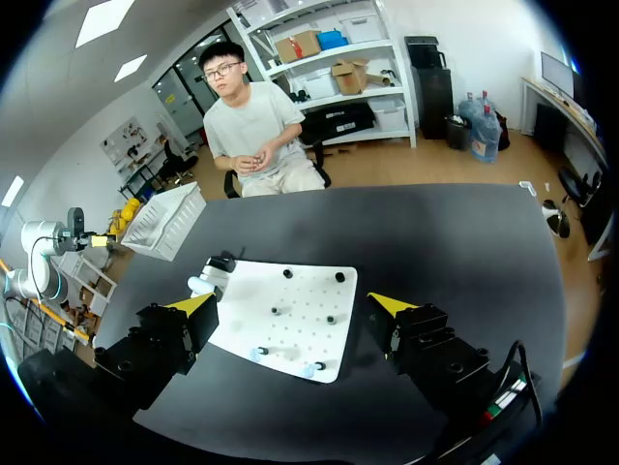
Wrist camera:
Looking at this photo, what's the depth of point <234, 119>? Approximately 72.6 cm.
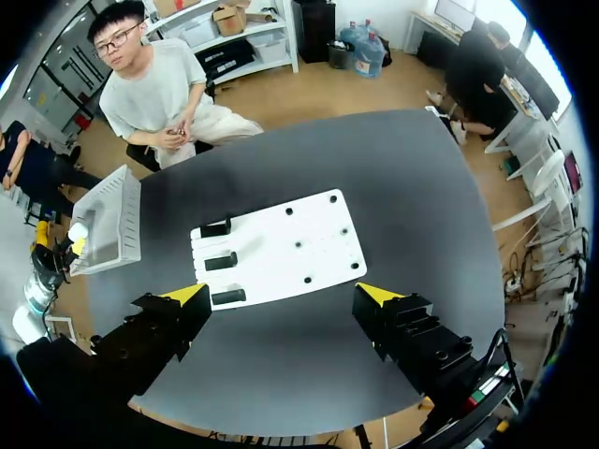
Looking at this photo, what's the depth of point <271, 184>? Approximately 37.5 cm.
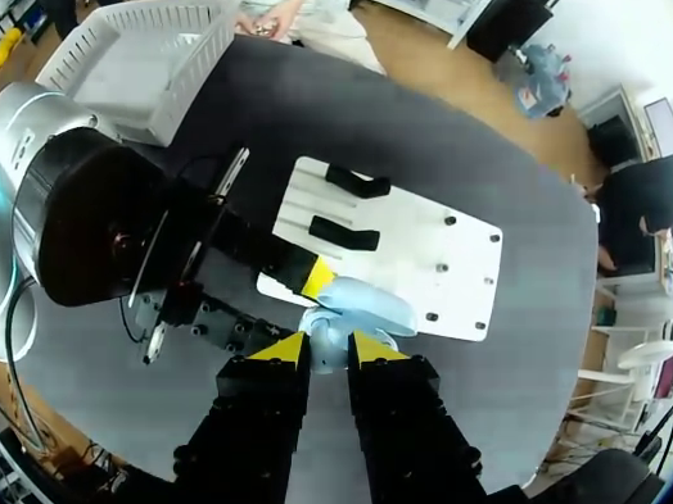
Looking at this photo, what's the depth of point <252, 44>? Approximately 30.8 cm.
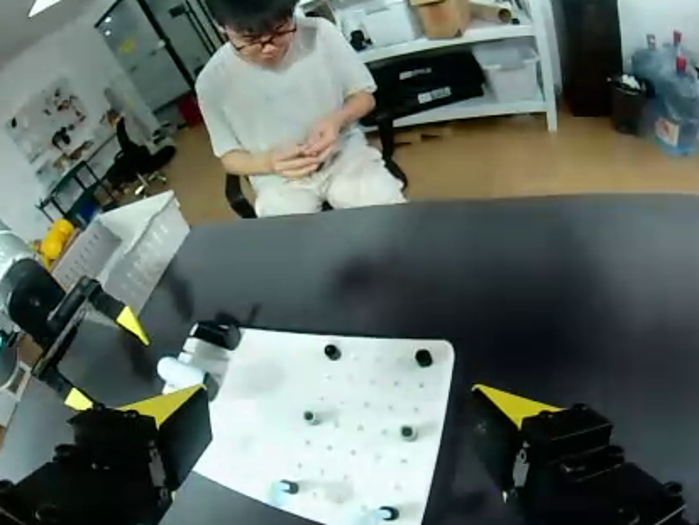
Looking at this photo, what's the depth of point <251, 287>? Approximately 42.3 cm.
